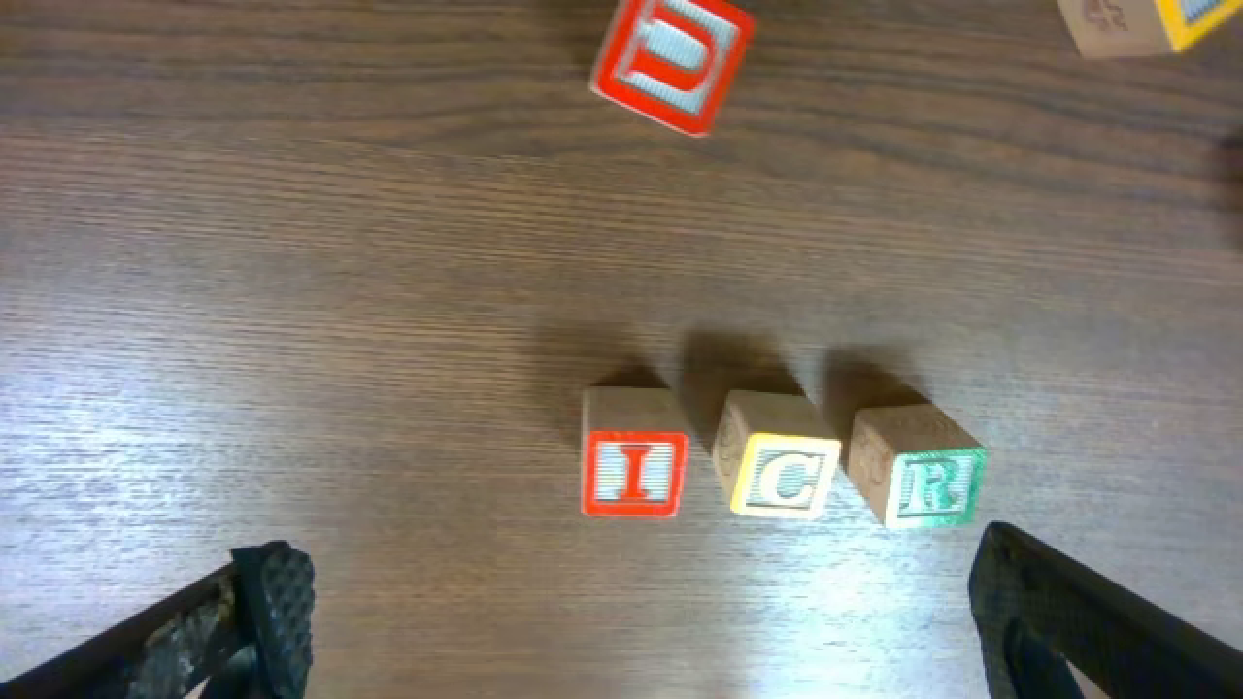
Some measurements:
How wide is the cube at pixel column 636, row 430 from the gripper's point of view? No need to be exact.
~3 centimeters
